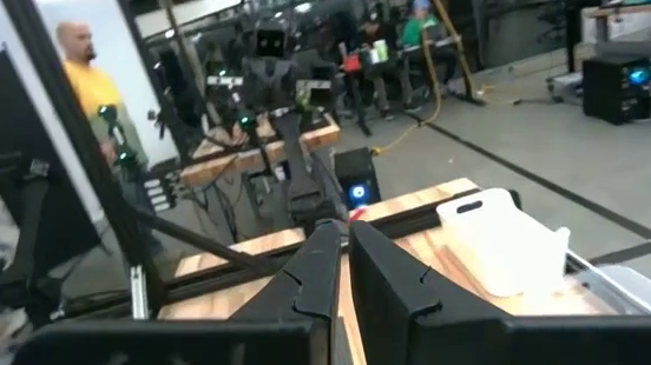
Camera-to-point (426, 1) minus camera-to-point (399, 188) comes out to 154 cm.
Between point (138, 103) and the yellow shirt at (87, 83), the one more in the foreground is the yellow shirt at (87, 83).
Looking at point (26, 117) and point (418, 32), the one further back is point (418, 32).
